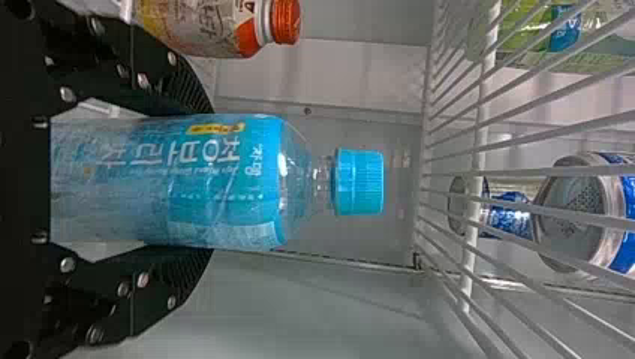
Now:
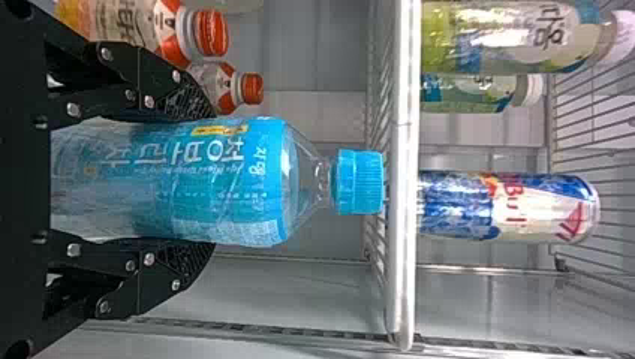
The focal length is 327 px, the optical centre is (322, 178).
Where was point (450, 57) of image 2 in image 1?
out of view
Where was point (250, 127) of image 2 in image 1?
moved
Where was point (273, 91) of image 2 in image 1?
[307, 38]
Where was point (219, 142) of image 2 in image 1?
moved
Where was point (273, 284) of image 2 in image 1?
[303, 307]
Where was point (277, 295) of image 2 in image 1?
[314, 333]
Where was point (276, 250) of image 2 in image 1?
[297, 245]
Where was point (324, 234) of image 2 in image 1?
[359, 228]
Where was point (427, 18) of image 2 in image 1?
out of view
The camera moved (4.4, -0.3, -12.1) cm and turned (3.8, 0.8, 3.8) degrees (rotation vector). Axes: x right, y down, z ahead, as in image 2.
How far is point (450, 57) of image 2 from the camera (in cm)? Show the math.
In image 1: out of view, so can't triangulate
Depth by eye: about 25.4 cm
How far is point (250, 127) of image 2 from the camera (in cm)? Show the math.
In image 1: it moved, so can't triangulate
Depth by eye: about 14.9 cm
